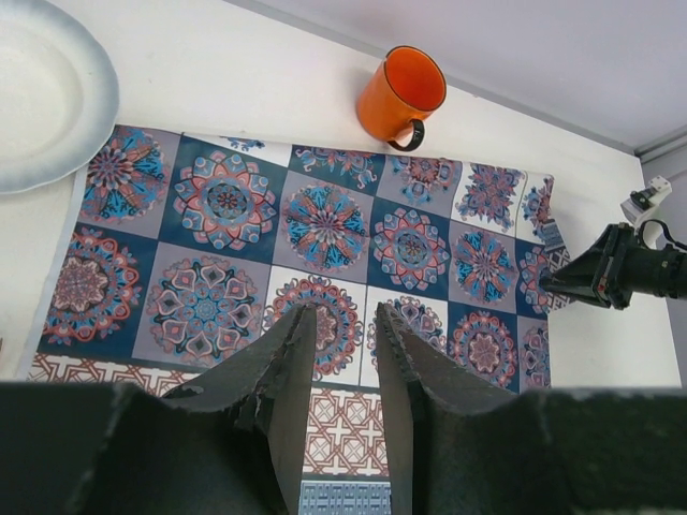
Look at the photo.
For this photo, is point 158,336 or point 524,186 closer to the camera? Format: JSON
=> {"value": "point 158,336"}
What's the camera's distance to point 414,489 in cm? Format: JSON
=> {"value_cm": 6.8}
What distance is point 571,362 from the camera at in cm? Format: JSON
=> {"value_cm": 60.0}
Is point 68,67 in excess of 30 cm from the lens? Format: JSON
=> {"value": true}
